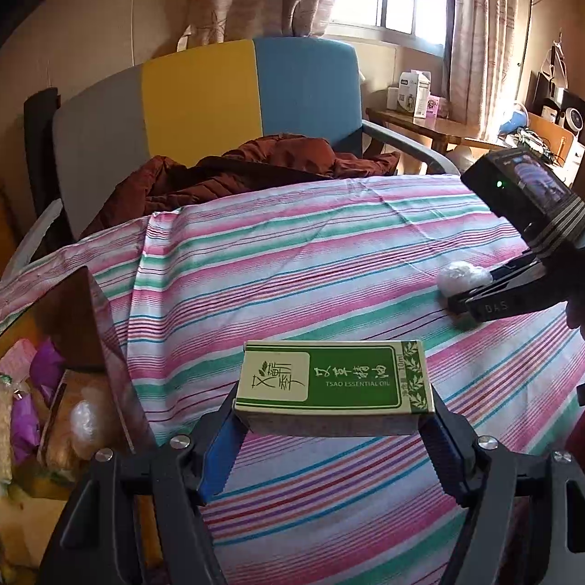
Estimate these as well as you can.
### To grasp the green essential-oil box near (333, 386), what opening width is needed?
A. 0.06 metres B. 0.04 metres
B

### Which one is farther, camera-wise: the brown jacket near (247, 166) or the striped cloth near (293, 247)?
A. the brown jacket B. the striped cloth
A

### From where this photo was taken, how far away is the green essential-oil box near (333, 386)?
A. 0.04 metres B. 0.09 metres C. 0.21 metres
B

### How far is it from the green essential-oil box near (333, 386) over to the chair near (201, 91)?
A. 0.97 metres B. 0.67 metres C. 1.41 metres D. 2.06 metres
A

